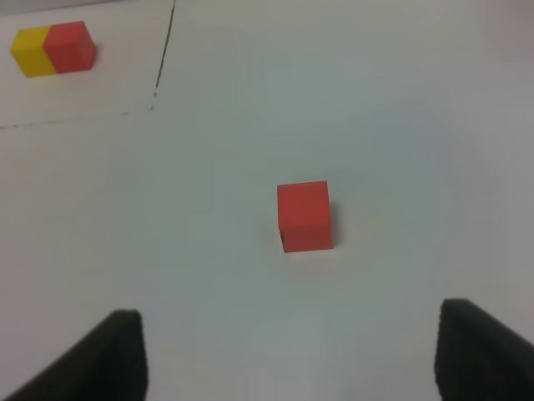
the red cube width	3.9cm.
the red cube depth from viewpoint	36.7cm.
